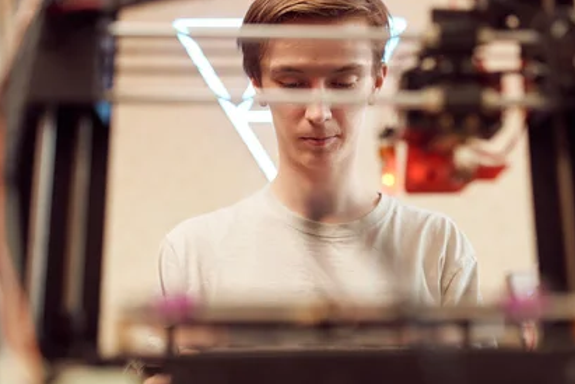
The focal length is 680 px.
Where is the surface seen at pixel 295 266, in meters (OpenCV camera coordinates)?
(0.01, 0.12, 1.07)

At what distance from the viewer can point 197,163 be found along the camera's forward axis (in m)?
2.24

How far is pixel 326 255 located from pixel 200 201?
1.21 meters

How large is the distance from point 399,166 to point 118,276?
1.40 metres

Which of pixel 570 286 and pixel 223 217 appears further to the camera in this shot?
pixel 223 217

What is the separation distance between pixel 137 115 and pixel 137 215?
0.33 m

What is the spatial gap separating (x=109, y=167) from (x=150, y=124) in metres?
1.54

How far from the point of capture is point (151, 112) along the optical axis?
2272 millimetres

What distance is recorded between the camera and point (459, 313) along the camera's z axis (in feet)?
1.97

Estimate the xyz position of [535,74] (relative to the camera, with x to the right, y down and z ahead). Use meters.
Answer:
(0.27, -0.13, 0.71)

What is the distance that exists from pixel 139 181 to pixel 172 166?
120 mm

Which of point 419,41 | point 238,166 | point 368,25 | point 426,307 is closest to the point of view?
point 426,307

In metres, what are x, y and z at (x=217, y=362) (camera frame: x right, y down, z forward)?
(-0.06, 0.15, 0.62)

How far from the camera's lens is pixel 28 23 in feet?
2.18

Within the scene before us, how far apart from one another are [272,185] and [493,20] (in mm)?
596

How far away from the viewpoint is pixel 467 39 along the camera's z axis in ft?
2.19

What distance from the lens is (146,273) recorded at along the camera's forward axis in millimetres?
2177

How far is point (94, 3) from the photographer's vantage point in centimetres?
68

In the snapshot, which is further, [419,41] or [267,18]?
[267,18]

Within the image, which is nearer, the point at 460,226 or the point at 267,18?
the point at 267,18

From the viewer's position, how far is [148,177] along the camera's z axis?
2255 mm

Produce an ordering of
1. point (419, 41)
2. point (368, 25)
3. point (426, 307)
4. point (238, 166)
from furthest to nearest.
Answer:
point (238, 166), point (368, 25), point (419, 41), point (426, 307)

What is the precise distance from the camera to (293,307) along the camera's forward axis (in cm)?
65
